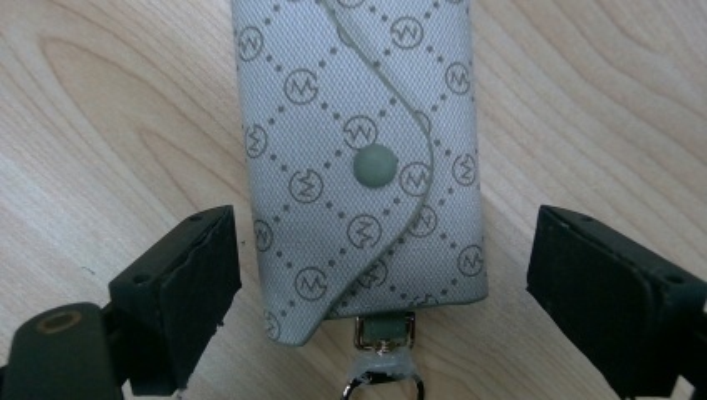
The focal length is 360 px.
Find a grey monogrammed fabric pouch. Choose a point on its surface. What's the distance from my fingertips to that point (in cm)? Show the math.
Where the fingertips would meet: at (381, 220), depth ≈ 11.2 cm
Grey monogrammed fabric pouch: at (354, 65), depth ≈ 8.4 cm
Forward = object depth − fingertip depth = 8.4 − 11.2 = -2.8 cm
Right of the fingertips ≈ -0.8 cm
Down from the fingertips ≈ -3.8 cm
Straight-line distance = √(forward² + right² + down²) = √((-2.8)² + (-0.8)² + (-3.8)²) = 4.8 cm
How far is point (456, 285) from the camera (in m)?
0.10
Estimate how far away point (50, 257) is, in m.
0.11
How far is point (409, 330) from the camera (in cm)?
10.8
